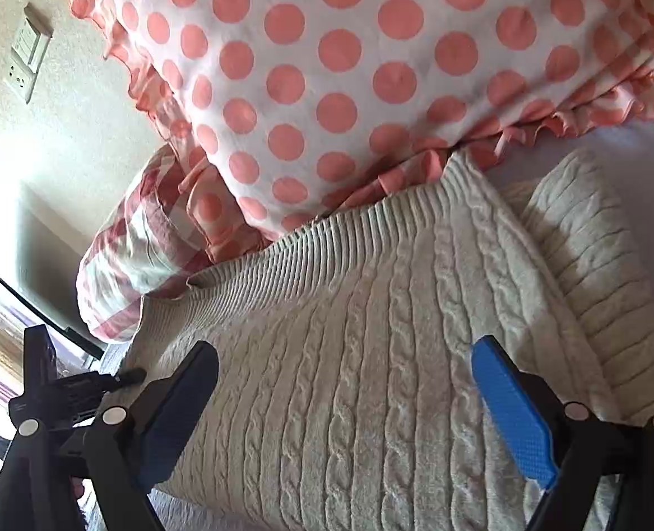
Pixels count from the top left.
Please report the distance between the lens and the surface at (310, 354). (in millimetres)
~195 millimetres

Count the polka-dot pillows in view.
There is one polka-dot pillow.

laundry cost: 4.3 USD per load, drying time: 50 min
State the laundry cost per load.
4.3 USD per load

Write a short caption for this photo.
Robot grippers above a bed with knitwear

what depth is the sweater at (362, 366) at
(in millimetres)
~165 millimetres

If I'm looking through this camera, how far away is the surface at (156, 257), in millimetres?
~349 millimetres

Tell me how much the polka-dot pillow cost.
Can't tell from the photo

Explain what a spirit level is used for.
A spirit level is used to check whether a surface is perfectly horizontal or vertical.

